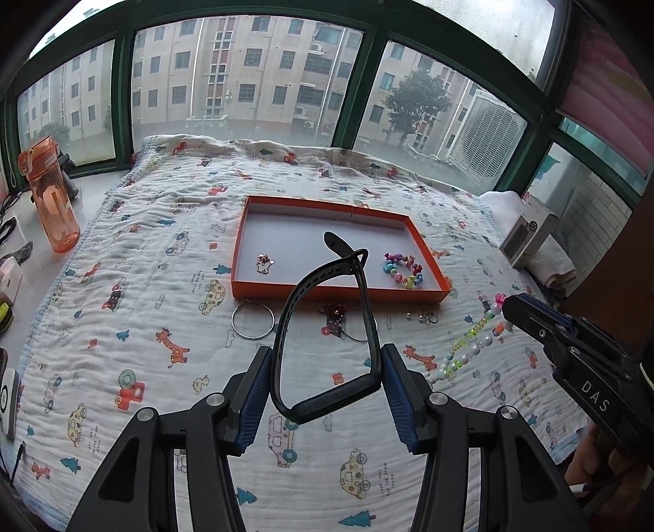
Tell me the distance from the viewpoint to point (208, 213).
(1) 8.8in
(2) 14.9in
(2) 14.9in

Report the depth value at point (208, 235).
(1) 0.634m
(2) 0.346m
(2) 0.346m

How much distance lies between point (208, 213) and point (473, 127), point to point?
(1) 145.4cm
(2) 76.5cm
(2) 76.5cm

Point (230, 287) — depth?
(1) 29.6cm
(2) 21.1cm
(1) 29.6cm

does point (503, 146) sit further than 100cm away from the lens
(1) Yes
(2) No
(2) No

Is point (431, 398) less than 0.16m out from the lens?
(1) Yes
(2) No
(1) Yes

